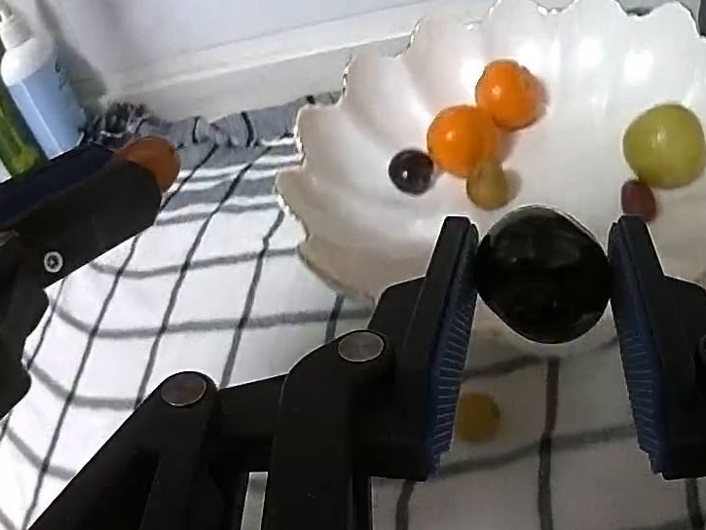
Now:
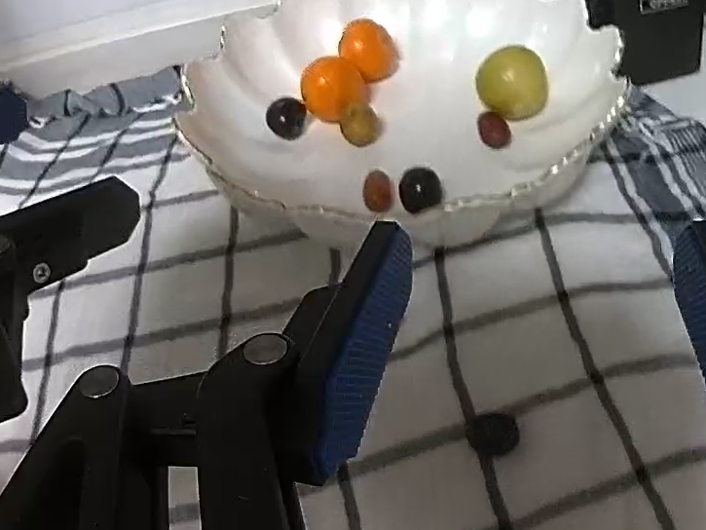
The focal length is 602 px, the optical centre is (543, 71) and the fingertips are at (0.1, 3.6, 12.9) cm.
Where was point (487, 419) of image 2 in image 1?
out of view
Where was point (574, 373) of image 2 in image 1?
[674, 512]
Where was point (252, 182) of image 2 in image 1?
[366, 242]
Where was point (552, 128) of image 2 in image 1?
out of view
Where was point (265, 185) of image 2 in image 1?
[380, 246]
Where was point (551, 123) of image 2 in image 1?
out of view
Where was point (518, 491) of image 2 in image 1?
out of view
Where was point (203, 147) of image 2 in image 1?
[303, 211]
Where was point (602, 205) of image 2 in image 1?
out of view
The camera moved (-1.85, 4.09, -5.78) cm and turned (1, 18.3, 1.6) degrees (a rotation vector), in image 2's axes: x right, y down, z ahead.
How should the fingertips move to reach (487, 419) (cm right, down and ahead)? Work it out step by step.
Match in image 1: out of view, so can't triangulate
Estimated depth ≈ 22.2 cm
Right of the camera ≈ -2.3 cm
Down from the camera ≈ 14.6 cm
From the fingertips = (right, down, depth) − fingertips = (-2.3, 14.6, 22.2) − (0.1, 3.6, 12.9) = (-2.4, 11.0, 9.3) cm
Between the fingers? no
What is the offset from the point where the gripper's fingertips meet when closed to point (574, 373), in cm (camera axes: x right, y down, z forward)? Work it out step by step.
Match in image 1: (674, 512)
Lens distortion: too large to triangulate
Estimated depth ≈ 25.3 cm
Right of the camera ≈ 1.4 cm
Down from the camera ≈ 13.9 cm
From the fingertips = (right, down, depth) − fingertips = (1.4, 13.9, 25.3) − (0.1, 3.6, 12.9) = (1.3, 10.3, 12.4) cm
Between the fingers? no
